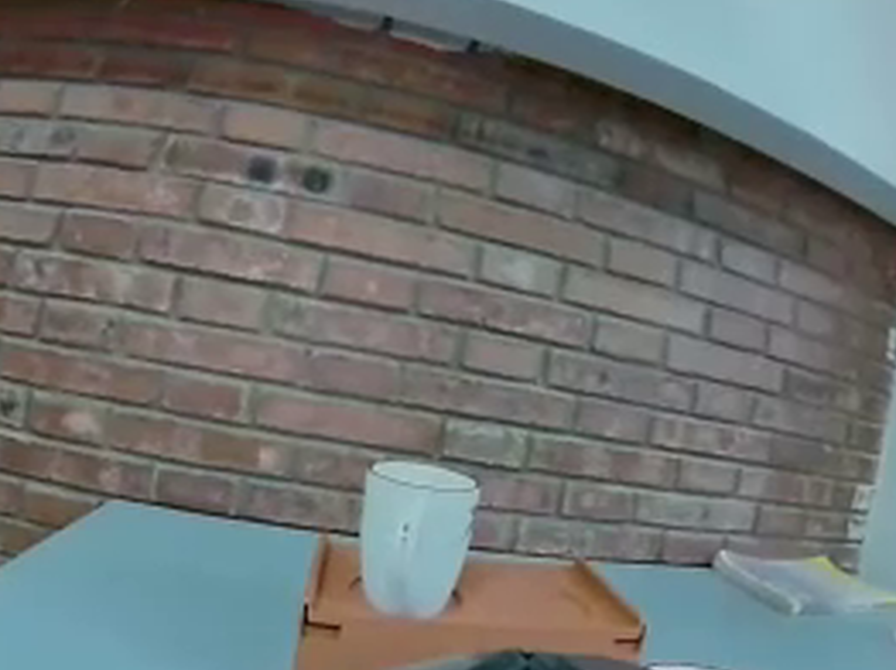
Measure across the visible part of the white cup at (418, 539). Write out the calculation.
Real span ≈ 6.7 cm
Opposite edges: (362, 530), (466, 547)
Span in the image = √((466 - 362)² + (547 - 530)²) = 105 px
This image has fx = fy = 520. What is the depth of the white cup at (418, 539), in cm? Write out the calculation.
Depth = focal length × real span / span in the image = 520 × 6.7 / 105 = 33.2 cm
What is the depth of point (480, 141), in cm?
63.8
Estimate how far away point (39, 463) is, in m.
0.525
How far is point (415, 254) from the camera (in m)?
0.631
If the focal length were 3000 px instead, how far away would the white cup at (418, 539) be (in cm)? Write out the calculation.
Depth = focal length × real span / span in the image = 3000 × 6.7 / 105 = 191.4 cm
